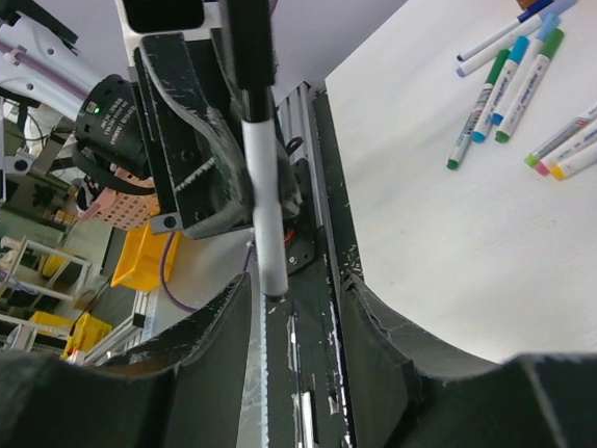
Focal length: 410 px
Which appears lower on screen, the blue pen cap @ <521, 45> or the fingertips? The fingertips
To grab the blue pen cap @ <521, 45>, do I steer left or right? right
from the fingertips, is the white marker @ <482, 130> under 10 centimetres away No
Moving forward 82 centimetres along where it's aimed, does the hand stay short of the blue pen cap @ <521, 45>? No
